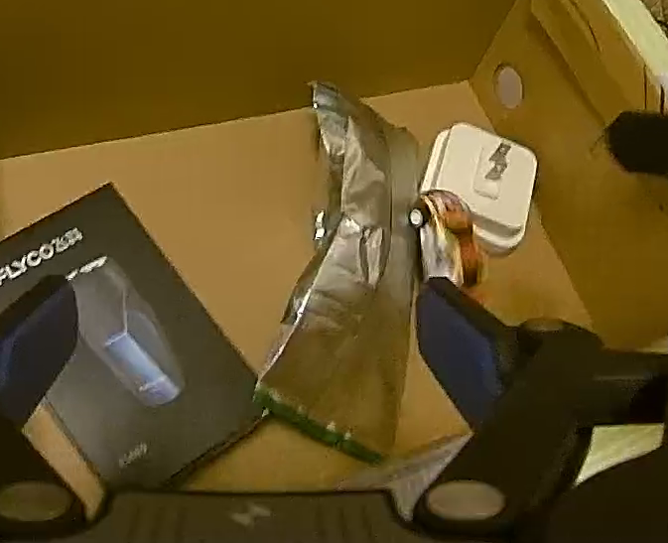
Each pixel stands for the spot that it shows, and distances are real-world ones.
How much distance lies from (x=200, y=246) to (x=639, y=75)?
234 mm

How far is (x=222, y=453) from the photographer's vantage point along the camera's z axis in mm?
324

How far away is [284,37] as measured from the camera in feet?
1.15

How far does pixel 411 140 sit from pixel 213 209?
0.368 ft

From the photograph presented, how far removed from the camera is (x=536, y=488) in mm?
71

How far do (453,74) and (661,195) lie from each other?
169mm

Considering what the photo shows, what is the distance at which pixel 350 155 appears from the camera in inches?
13.42

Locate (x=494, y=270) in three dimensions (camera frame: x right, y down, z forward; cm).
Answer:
(9.0, 0.1, 40.9)

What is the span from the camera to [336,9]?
34.6 centimetres

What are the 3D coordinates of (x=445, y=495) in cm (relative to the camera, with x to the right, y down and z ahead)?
(1.1, 2.2, 6.9)

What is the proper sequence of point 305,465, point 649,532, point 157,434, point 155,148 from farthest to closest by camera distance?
1. point 155,148
2. point 305,465
3. point 157,434
4. point 649,532

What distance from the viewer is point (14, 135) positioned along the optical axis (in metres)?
0.34

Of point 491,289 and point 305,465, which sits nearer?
point 305,465

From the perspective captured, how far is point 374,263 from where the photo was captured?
1.099ft

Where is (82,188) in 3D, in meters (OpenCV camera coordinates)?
(-0.130, -0.041, 0.367)

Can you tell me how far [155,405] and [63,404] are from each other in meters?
0.04

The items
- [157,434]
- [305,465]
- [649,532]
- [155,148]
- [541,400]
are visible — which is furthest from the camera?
[155,148]

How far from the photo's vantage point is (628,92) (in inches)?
13.24

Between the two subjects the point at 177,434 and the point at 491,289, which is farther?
the point at 491,289

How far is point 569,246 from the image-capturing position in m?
0.41

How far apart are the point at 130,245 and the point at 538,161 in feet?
0.78

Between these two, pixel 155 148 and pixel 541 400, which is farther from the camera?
pixel 155 148
